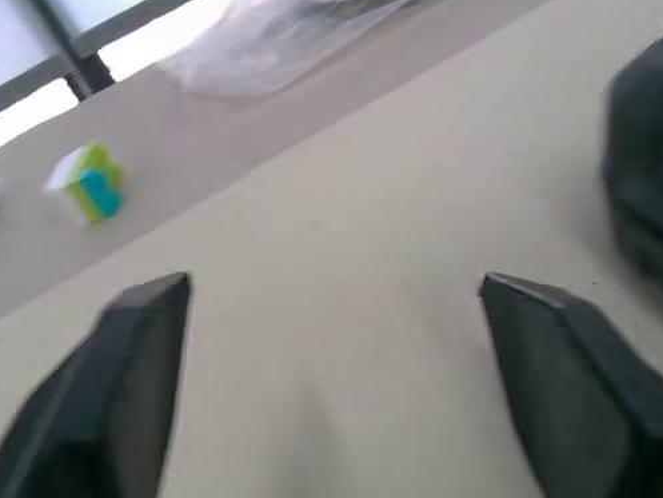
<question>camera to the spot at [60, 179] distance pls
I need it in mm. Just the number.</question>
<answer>335</answer>
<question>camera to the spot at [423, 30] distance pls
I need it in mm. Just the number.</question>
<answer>377</answer>
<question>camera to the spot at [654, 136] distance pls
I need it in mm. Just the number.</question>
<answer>138</answer>
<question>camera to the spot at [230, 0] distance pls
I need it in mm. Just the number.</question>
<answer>497</answer>
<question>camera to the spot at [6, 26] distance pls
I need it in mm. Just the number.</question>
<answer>723</answer>
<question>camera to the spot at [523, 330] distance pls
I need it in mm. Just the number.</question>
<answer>89</answer>
